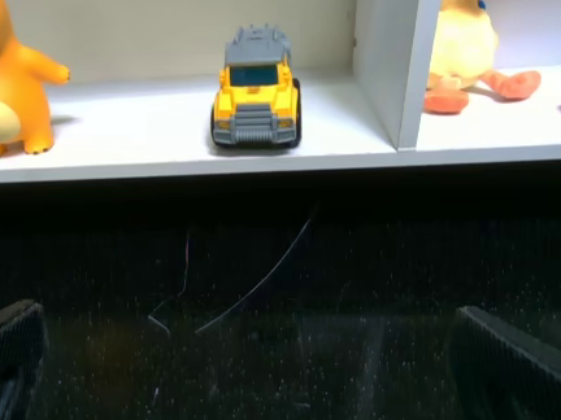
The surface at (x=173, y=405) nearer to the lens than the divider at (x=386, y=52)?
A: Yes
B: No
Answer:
A
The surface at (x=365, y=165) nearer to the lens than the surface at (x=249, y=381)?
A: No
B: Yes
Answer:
A
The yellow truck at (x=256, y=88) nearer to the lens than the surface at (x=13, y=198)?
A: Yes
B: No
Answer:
A
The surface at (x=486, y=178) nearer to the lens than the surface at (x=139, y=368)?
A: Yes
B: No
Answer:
B
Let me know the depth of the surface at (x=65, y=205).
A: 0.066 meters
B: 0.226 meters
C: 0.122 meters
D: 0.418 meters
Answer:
D
